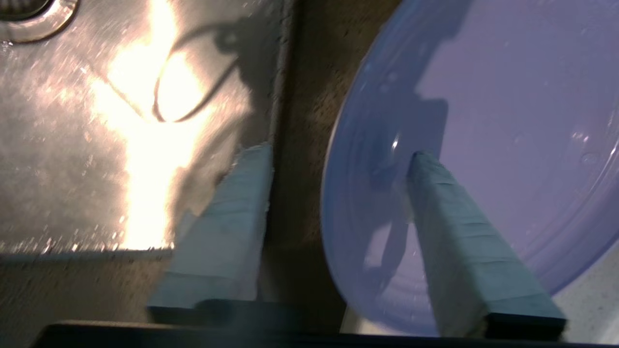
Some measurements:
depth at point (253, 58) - 33.0 centimeters
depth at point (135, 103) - 31.4 centimeters
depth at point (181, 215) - 36.4 centimeters
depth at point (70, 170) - 31.6 centimeters
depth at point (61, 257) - 33.7 centimeters
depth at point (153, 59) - 30.4 centimeters
